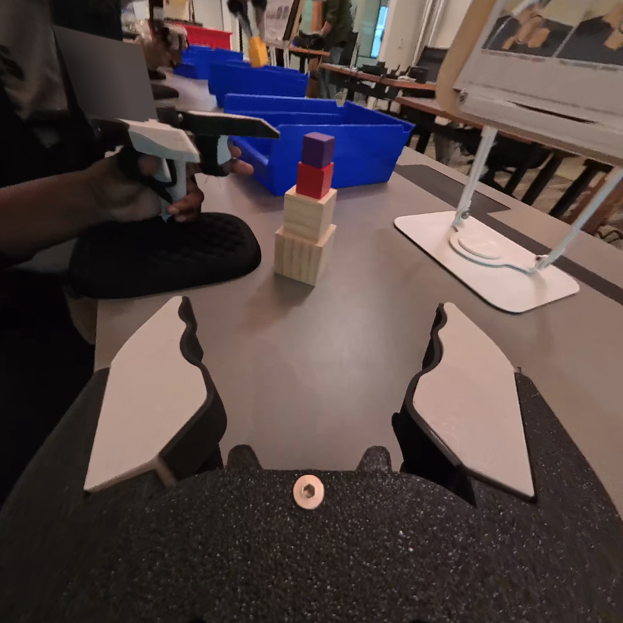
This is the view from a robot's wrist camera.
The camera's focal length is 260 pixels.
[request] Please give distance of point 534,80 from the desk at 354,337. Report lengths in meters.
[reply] 0.316
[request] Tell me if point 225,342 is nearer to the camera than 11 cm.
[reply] Nope
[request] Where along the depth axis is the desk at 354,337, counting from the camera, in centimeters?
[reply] 24.5
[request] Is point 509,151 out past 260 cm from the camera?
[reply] Nope
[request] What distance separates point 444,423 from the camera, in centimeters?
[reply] 6.6
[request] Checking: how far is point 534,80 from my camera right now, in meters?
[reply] 0.263
